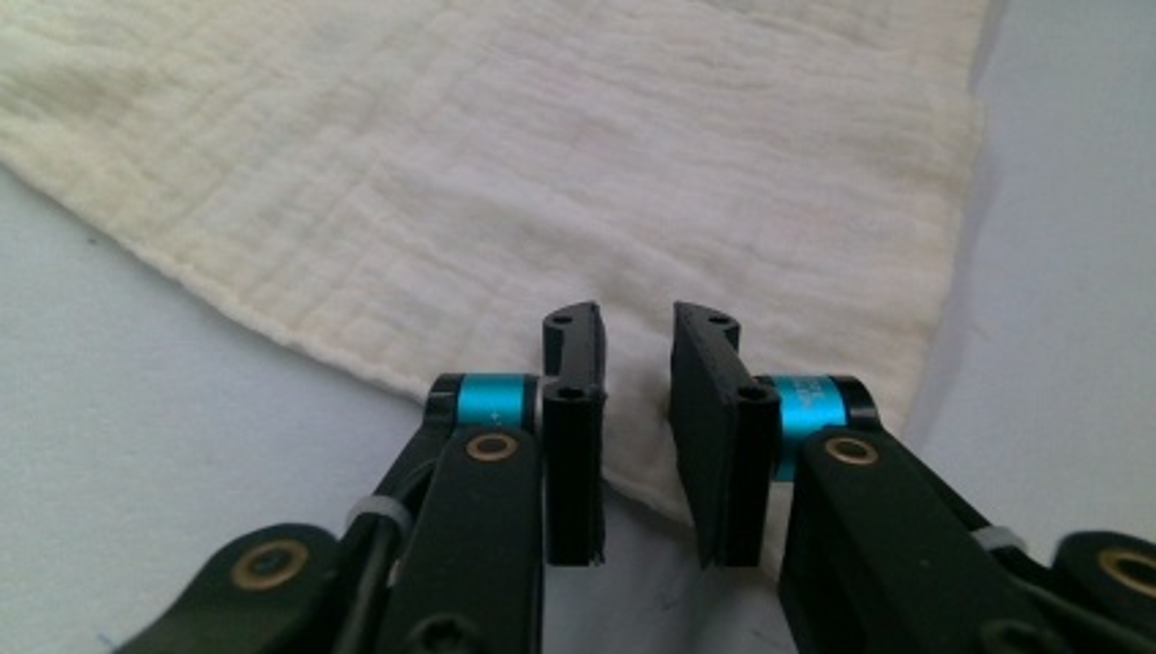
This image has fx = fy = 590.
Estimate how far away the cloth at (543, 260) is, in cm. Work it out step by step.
Physical size ≈ 17.5 cm
Endpoints: (145, 260), (950, 260)
Size in pixels = 950 − 145 = 805 px
Depth = focal length × physical size ÷ size in pixels = 590 × 17.5 ÷ 805 = 12.8 cm
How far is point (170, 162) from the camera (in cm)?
14.1
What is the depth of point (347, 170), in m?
0.140
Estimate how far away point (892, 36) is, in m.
0.163
